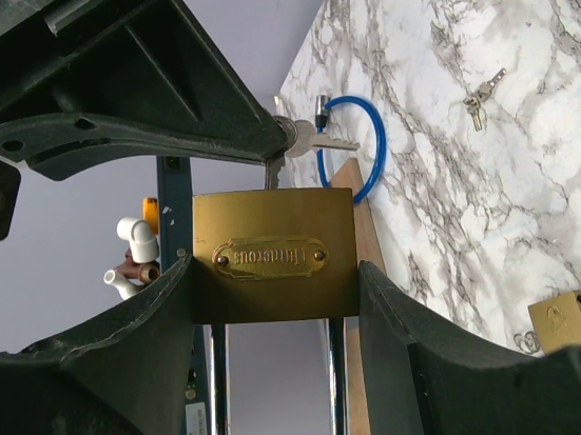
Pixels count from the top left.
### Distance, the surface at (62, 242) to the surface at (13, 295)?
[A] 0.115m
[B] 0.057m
A

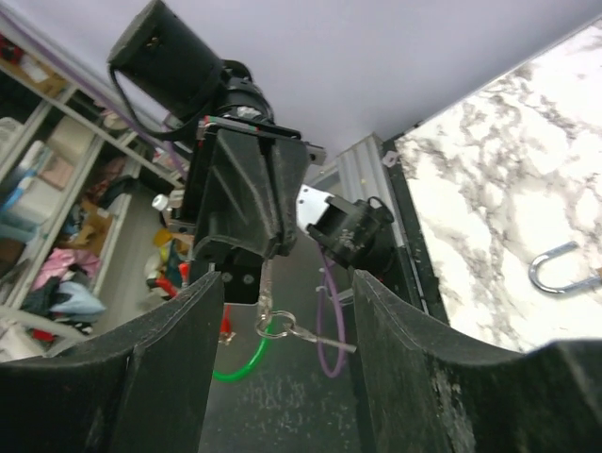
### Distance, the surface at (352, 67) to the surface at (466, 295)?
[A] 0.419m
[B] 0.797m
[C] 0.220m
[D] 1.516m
A

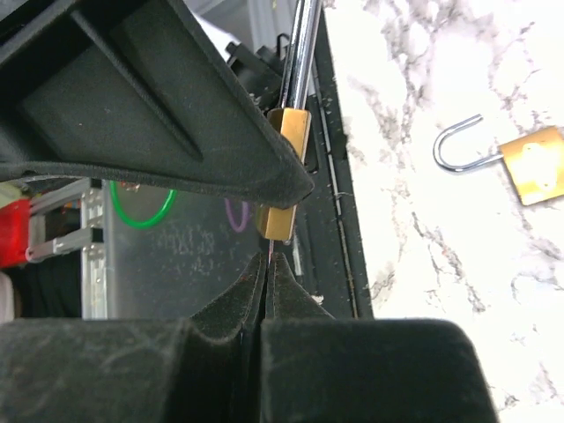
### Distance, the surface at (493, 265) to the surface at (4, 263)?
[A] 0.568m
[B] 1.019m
B

